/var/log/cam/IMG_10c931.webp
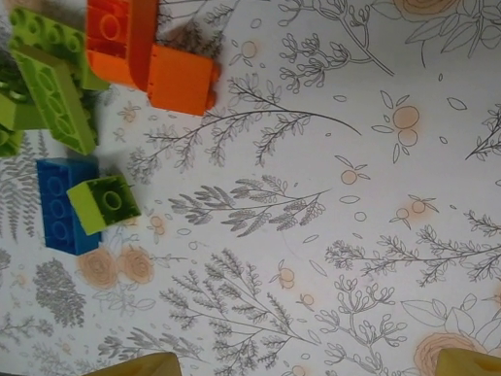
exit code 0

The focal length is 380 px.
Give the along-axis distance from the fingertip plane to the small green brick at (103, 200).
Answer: 16.0 cm
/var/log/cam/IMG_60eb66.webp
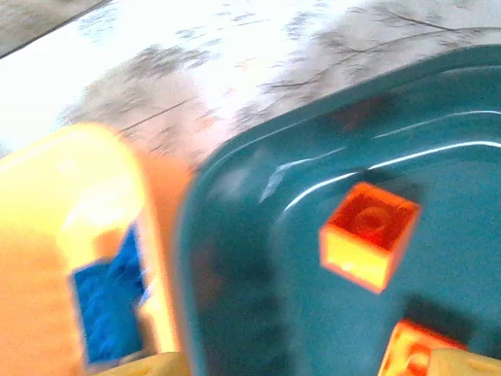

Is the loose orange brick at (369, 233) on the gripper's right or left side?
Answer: right
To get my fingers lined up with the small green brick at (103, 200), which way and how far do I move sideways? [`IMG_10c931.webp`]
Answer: 13.0 cm left
